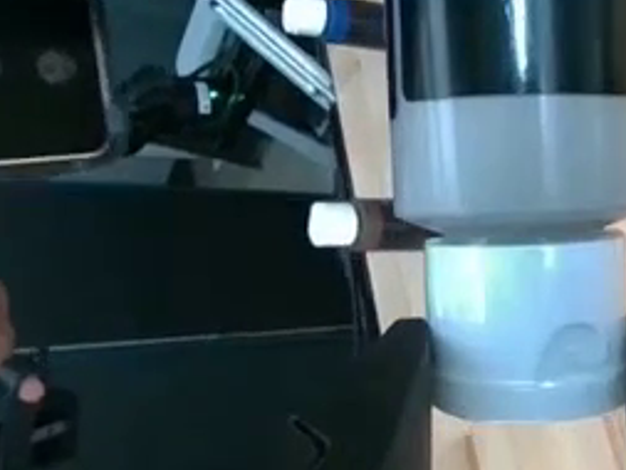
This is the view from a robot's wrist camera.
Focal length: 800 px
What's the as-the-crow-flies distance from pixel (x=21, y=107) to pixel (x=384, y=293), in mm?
461 millimeters
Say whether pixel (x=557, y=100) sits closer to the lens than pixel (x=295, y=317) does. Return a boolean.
True
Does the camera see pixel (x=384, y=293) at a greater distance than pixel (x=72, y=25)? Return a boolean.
True
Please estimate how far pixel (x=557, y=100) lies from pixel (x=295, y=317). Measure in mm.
2330 millimeters
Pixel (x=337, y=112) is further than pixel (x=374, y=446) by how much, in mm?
639 millimeters
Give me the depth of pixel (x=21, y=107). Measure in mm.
179 millimeters
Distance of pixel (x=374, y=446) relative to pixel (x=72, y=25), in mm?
145 millimeters
